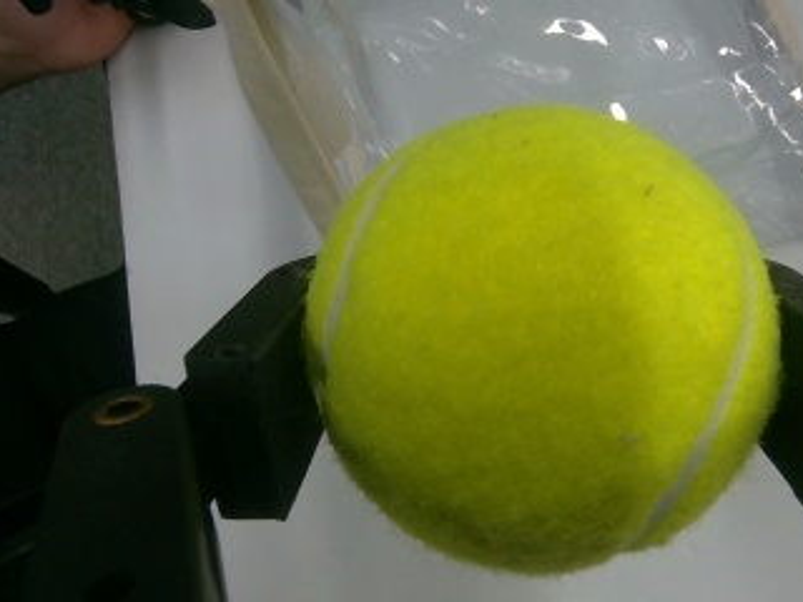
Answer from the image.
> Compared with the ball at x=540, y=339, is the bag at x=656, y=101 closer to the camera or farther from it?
Farther
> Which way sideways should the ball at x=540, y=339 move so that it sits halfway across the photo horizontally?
Left
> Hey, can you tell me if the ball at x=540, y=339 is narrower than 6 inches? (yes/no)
Yes
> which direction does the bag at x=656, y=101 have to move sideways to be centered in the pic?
Left
